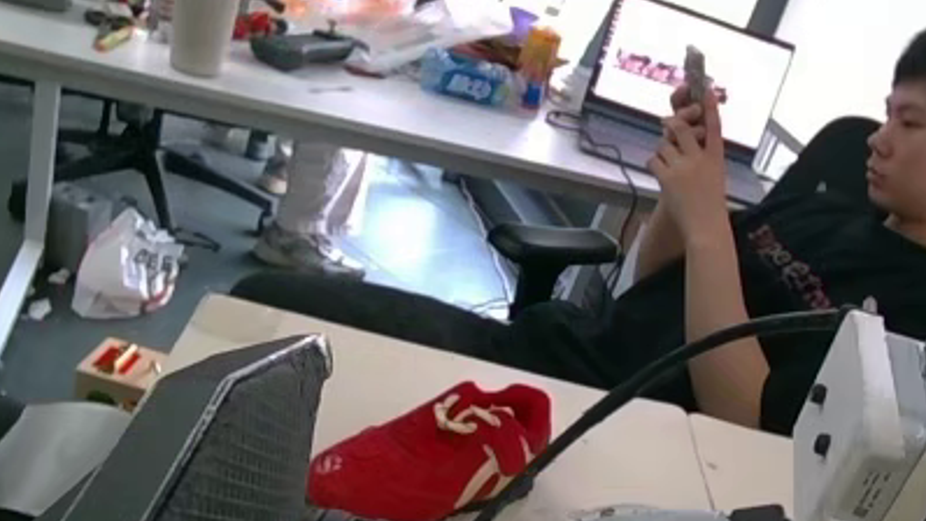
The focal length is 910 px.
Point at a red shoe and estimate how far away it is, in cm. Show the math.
Pixel: (417, 468)
Endpoints: (411, 413), (458, 509)
Size in pixels = √((458 − 411)² + (509 − 413)²) = 107 px
Actual size ≈ 6.7 cm
Distance from the camera = focal length × actual size / size in pixels = 910 × 6.7 / 107 = 57.0 cm
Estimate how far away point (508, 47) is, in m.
1.46
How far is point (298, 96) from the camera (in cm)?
117.3
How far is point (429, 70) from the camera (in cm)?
137.5
